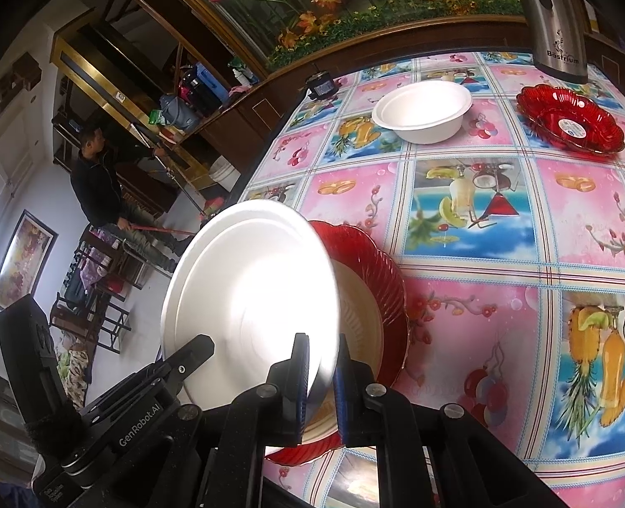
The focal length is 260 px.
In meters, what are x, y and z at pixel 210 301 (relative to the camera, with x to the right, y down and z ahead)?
(-0.079, 0.035, 0.185)

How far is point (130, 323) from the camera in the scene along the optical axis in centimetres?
227.4

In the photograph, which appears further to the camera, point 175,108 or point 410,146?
point 175,108

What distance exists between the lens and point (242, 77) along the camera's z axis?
124.6 cm

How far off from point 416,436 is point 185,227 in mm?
2896

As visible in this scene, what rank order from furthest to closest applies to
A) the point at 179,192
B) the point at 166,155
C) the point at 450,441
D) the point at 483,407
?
the point at 179,192 → the point at 166,155 → the point at 483,407 → the point at 450,441

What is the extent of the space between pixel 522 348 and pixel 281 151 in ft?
1.544

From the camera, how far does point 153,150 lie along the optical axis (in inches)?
71.75

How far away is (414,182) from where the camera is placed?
257 millimetres

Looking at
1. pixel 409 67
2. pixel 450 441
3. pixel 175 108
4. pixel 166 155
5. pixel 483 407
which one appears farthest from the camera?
pixel 166 155

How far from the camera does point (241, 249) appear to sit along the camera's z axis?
177mm

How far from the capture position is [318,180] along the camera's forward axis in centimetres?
34.5

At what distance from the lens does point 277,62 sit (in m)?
1.152

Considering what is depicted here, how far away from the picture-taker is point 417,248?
0.216 metres

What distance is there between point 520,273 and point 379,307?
124mm

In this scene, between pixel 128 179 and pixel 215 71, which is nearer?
pixel 215 71

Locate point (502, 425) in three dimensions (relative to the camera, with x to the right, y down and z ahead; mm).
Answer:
(127, 110, 106)

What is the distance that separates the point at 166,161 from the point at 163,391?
7.694 ft

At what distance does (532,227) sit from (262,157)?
1.571ft

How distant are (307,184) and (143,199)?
3776 mm

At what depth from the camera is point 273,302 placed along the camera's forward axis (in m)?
0.180

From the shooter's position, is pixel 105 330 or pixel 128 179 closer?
pixel 105 330

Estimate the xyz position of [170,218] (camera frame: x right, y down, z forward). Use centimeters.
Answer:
(-192.9, -51.8, 309.7)
